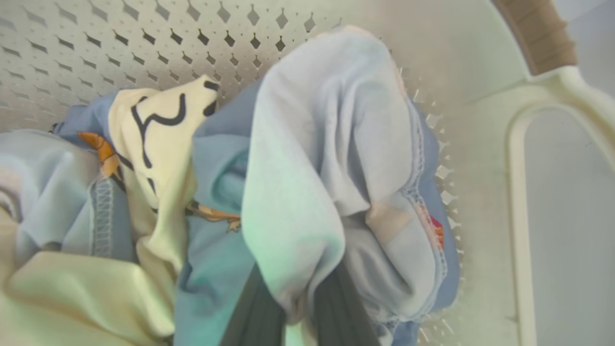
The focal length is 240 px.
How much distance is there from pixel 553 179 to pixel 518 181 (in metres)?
0.047

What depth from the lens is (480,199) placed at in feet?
0.666

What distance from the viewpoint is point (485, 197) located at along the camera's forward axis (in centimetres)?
20.4

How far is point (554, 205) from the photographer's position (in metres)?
0.216

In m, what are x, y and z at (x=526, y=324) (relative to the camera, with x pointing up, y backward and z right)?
(-0.138, -0.197, 0.195)

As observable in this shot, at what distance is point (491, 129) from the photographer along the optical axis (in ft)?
0.691

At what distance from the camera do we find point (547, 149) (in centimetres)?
22.1

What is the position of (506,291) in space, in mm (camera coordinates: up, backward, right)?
(-108, -198, 175)

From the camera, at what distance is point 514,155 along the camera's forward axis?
212 millimetres

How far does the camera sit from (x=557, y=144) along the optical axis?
0.733 ft

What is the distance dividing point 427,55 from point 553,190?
0.185 meters

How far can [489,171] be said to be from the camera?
0.207 metres

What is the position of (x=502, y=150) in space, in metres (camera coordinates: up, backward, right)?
(0.017, -0.212, 0.181)

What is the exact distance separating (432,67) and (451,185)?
10.0 centimetres

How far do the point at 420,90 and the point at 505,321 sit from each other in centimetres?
21.2

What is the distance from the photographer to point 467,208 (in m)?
0.199

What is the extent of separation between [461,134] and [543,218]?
117 millimetres

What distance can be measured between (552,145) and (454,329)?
0.200 metres
